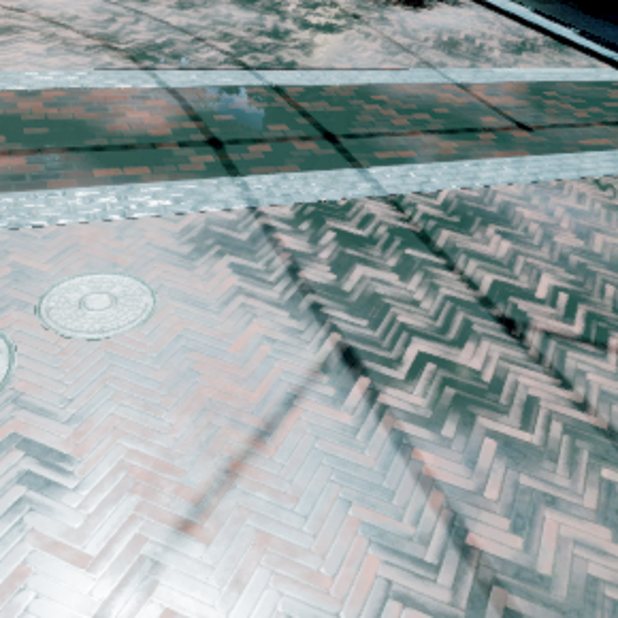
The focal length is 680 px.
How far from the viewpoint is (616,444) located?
13.4 ft

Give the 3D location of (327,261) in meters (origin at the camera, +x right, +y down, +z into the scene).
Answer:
(0.16, -0.40, 5.48)

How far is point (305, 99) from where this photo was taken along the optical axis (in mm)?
8471

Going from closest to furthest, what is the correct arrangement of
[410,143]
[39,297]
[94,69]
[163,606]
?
1. [163,606]
2. [39,297]
3. [410,143]
4. [94,69]

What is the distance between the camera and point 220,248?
549 cm

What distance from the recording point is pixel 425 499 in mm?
3652

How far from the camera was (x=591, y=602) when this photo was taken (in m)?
3.24

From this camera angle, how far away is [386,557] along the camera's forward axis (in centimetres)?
336

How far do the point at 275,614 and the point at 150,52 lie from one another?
321 inches

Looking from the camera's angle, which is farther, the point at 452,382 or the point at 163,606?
the point at 452,382

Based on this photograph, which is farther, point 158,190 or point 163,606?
point 158,190

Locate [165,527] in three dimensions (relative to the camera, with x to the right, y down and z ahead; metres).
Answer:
(-0.68, 1.05, 3.42)

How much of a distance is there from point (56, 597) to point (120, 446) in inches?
33.9

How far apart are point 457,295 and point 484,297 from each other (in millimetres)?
224

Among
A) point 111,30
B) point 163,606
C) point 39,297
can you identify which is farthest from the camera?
point 111,30

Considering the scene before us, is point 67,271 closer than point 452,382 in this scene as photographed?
No

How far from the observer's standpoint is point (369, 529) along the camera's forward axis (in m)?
3.48

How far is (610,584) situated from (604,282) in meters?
2.95

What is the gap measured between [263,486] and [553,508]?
1.57m

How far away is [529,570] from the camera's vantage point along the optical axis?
3355 mm

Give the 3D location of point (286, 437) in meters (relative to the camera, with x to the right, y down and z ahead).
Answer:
(-0.11, 0.72, 3.93)

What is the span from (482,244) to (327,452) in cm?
287

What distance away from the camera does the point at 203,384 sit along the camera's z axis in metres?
4.22
